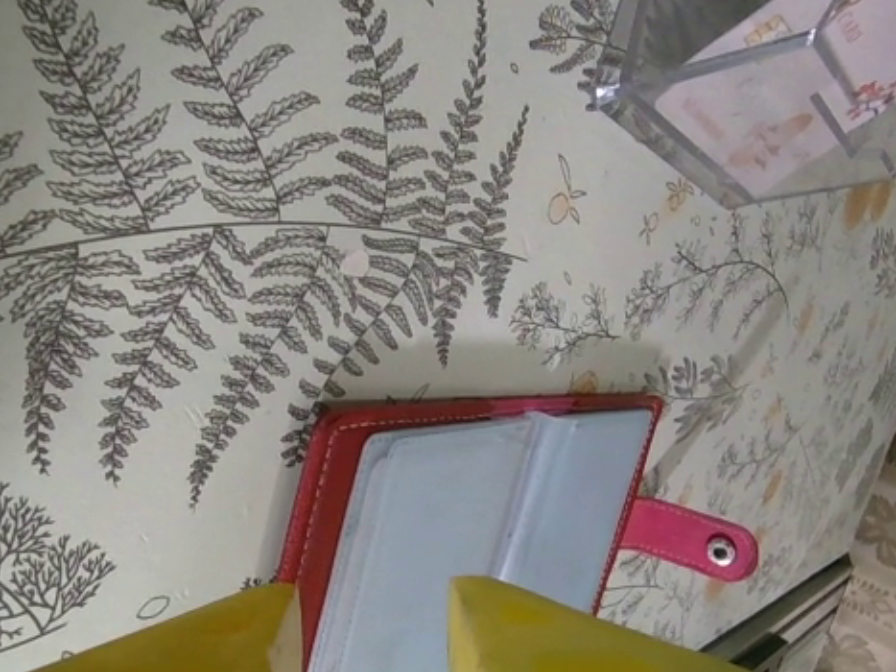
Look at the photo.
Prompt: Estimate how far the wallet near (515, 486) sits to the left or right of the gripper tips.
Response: right 1.5 inches

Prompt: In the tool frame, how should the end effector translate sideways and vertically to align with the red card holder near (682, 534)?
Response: right 4.5 inches; down 4.3 inches

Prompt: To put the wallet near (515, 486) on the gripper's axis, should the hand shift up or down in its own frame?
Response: down

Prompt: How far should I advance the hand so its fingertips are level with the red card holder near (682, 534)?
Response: 5.7 inches

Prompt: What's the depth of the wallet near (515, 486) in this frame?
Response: 8.0 inches

